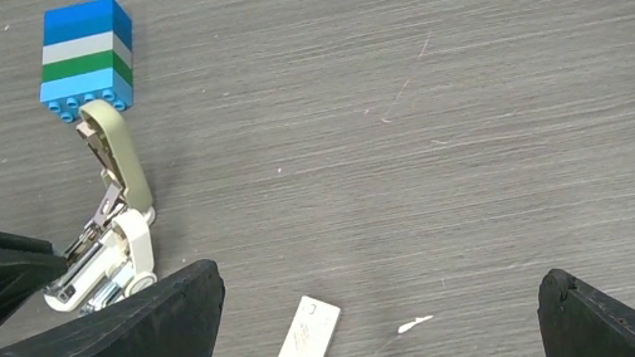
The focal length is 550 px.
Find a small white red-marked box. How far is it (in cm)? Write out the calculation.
Pixel: (316, 317)
Edge pixels: (289, 331), (328, 347)
Size in the image = √((328 - 289)² + (347 - 331)²) = 42 px
True size ≈ 3.0 cm
Depth = focal length × true size / size in the image = 550 × 3.0 / 42 = 39.3 cm
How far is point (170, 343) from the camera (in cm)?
11.5
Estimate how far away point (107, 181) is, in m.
0.404
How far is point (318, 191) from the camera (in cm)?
43.4
